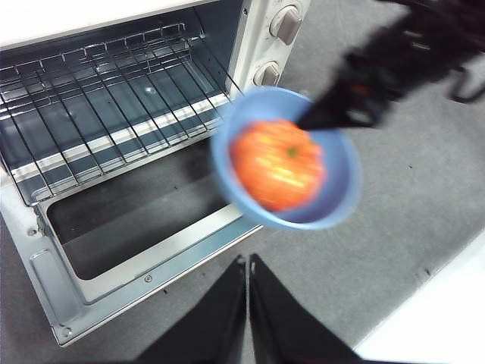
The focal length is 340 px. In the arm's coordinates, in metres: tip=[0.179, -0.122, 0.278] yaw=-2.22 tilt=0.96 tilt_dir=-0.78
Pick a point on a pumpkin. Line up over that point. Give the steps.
Pumpkin: at (280, 166)
Where the gripper would land: (204, 359)
Offset right in the image ≈ 0.047 m
Offset up in the image ≈ 0.130 m
Image right, in the arm's axes = (cos(yaw), sin(yaw)) = (cos(-2.22), sin(-2.22)) = (-0.605, -0.797)
Image up, in the arm's axes = (-sin(yaw), cos(yaw)) = (0.797, -0.605)
Move = offset right · image right + offset up · image up = 0.047 · (-0.605, -0.797) + 0.130 · (0.797, -0.605) = (0.075, -0.116) m
Target = tip + move = (0.179, -0.122) + (0.075, -0.116) = (0.254, -0.238) m
Distance to move = √(0.075² + (-0.116)²) = 0.138 m
Lined up already (within 0.02 m)? 0.138 ≥ 0.02, so no
